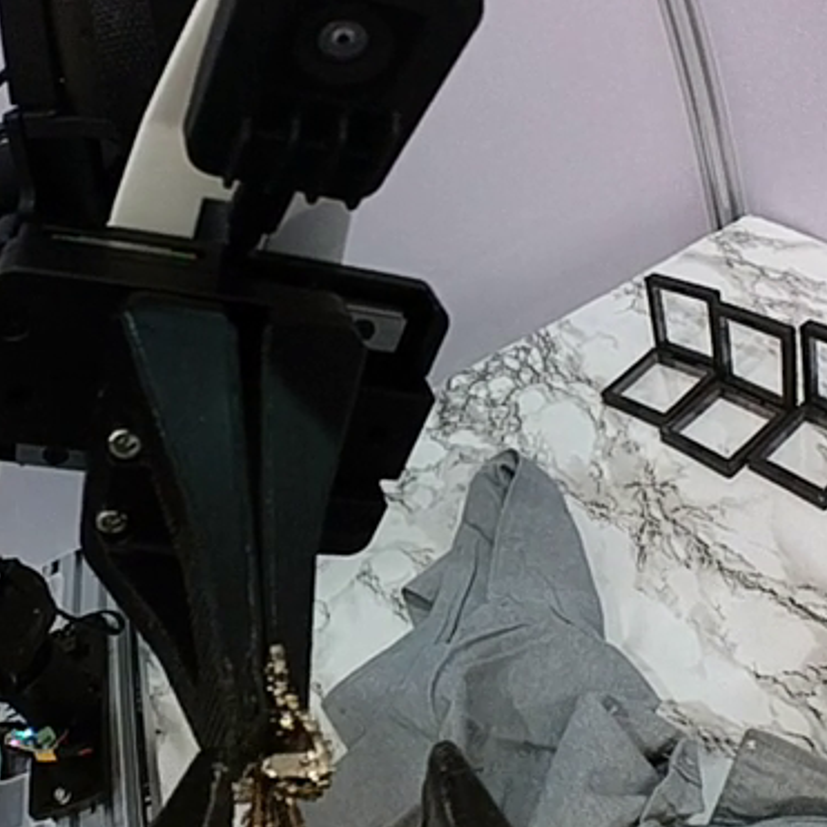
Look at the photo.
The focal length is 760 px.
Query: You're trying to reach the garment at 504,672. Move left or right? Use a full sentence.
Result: Relative to the gripper, the garment at 504,672 is on the right.
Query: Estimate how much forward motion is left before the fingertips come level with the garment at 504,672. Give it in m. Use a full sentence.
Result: Along the tool axis, the garment at 504,672 sits beyond the tool tip by 0.211m.
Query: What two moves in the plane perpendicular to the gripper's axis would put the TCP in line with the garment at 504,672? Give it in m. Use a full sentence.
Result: To center the garment at 504,672 on the tool axis, the gripper moves 0.098m to the right and 0.204m down.
